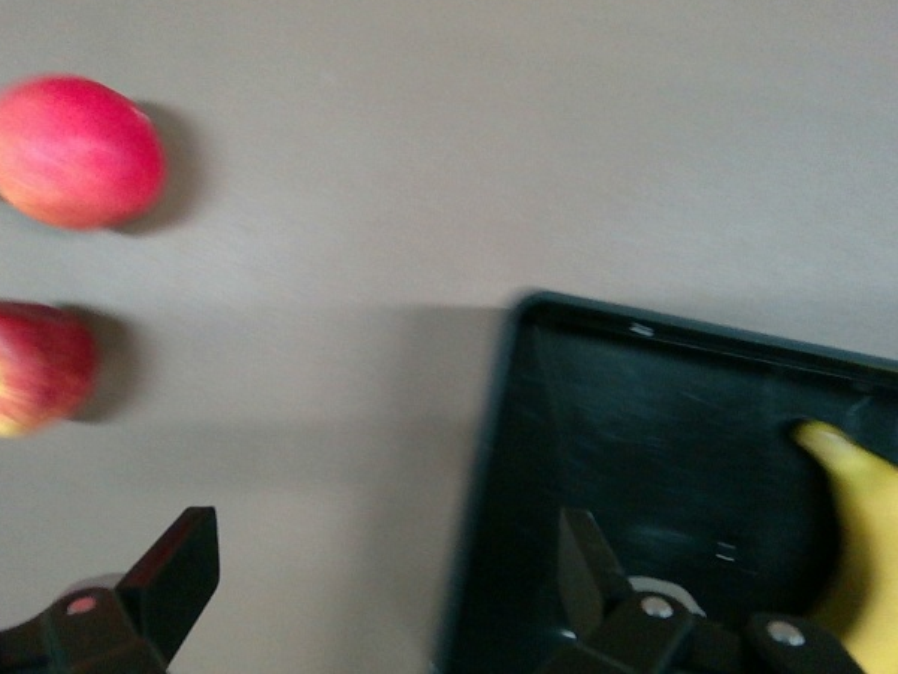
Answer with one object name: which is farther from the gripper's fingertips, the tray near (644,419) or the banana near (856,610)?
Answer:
banana
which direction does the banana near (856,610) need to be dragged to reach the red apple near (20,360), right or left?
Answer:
left
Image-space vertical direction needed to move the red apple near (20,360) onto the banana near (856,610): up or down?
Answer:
down
